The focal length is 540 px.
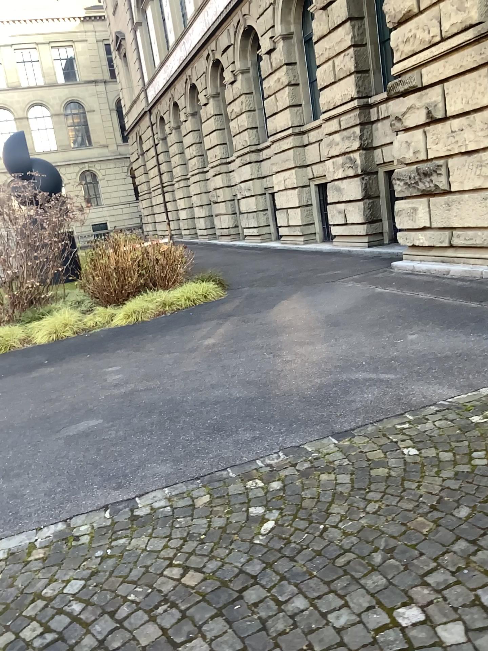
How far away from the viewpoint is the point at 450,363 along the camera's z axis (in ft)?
14.4

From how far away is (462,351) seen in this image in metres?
4.63

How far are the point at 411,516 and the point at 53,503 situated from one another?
2053 mm

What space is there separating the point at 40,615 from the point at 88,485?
1126mm

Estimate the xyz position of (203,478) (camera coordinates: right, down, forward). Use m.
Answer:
(-0.24, 0.96, 3.26)

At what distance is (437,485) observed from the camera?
275cm

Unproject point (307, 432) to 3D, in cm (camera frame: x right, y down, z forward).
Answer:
(43, 76, 364)

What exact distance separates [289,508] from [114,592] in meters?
0.92

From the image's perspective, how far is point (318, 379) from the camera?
4609 mm

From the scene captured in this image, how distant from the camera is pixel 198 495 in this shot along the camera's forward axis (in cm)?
306

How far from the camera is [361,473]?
9.84 feet

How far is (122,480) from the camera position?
11.1 ft

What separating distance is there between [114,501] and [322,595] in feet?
4.81

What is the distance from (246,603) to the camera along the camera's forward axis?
2186 mm

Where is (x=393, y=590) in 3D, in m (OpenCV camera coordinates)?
(0.58, 1.05, 2.11)

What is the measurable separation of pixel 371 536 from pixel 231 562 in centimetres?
64

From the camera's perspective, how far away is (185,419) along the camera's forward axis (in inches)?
167
